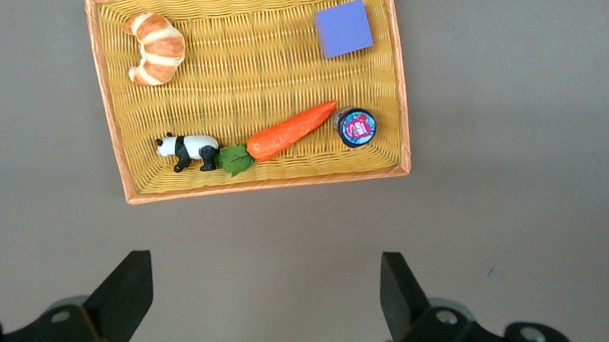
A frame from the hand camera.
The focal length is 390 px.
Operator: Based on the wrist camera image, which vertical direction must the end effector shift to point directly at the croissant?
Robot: Up.
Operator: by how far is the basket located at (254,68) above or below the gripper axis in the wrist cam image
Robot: Up by 4.4 inches.
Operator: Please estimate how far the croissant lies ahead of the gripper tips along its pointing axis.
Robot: 14.3 inches.
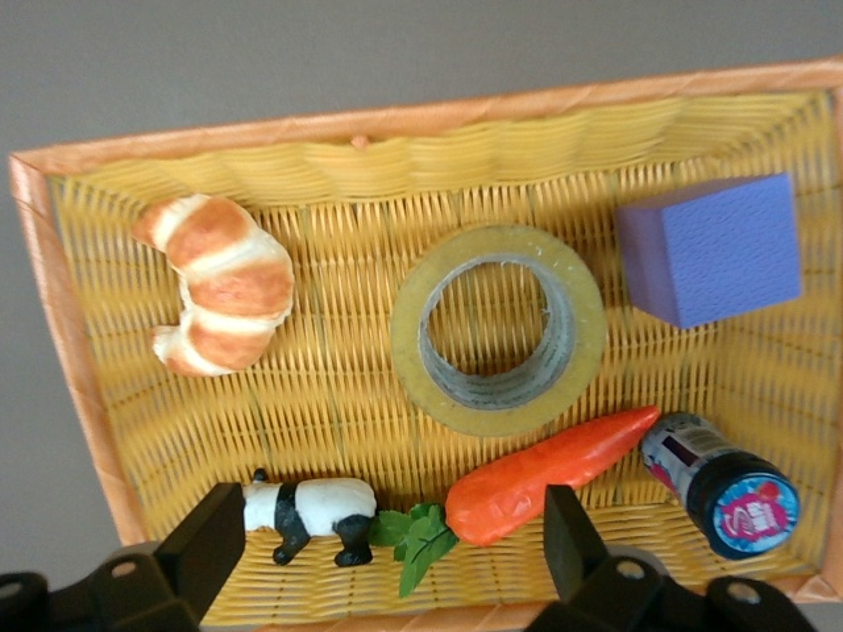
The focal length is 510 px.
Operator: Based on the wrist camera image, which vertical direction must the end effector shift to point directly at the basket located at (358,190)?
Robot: Up.
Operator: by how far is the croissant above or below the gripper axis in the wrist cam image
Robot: Up by 3.2 inches.
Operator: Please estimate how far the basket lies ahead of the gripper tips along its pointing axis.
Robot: 5.1 inches.
